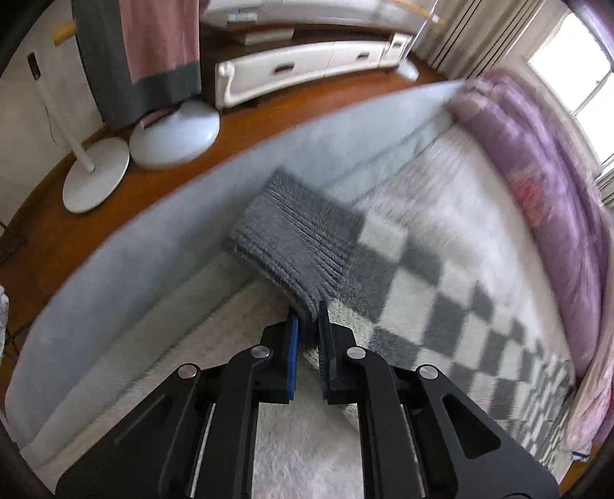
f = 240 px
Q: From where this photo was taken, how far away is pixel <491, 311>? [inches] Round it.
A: 6 in
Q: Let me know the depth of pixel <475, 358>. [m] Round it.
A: 0.14 m
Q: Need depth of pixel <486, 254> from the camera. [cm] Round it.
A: 19 cm
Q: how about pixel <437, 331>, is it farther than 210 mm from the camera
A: no
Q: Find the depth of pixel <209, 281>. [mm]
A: 133 mm
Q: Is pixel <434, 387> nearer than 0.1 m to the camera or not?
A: yes
